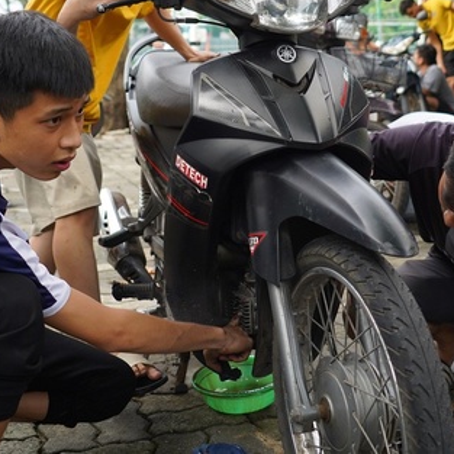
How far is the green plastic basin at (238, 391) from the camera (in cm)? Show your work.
Opposite edges: (192, 385), (273, 385)
Physical span ≈ 24.9 cm
Span in pixels = 273 − 192 = 81 px
Focal length ≈ 860 px
Depth = focal length × physical span / span in pixels = 860 × 24.9 / 81 = 264.4 cm
